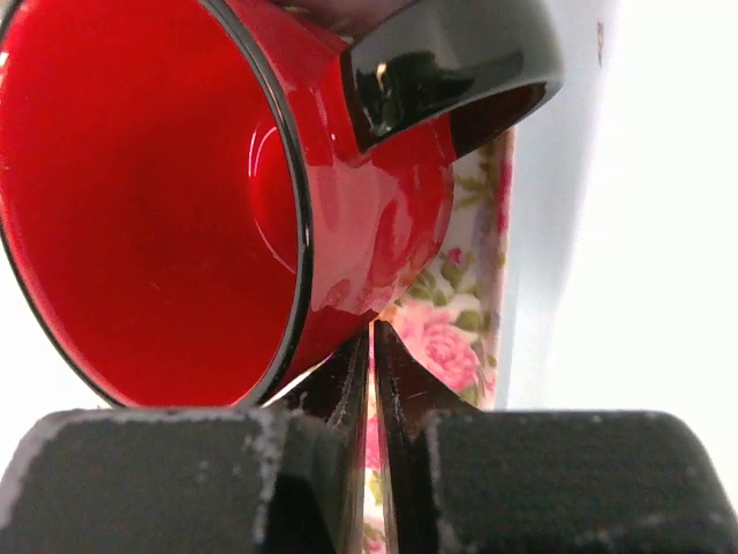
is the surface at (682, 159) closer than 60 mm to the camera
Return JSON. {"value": false}
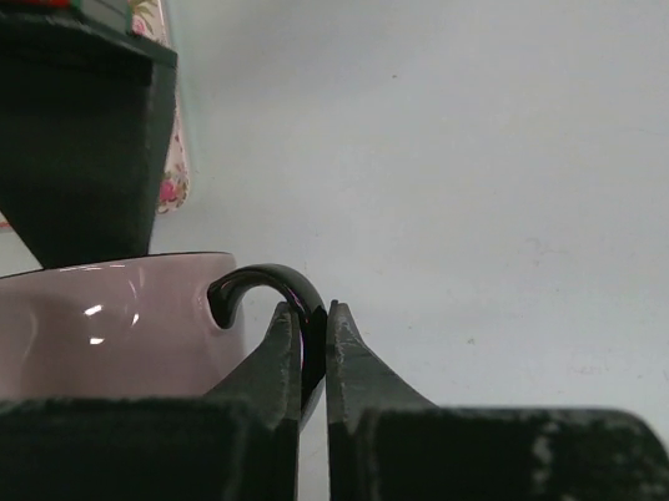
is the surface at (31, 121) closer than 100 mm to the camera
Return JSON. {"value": false}
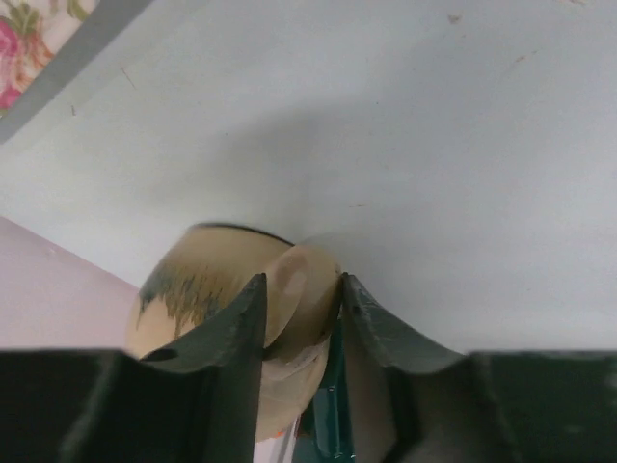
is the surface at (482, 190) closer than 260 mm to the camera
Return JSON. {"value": true}
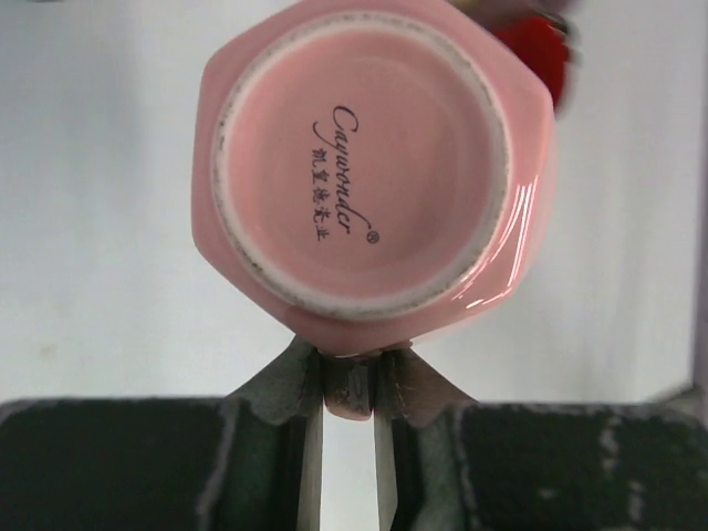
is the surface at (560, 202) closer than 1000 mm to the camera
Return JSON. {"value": true}
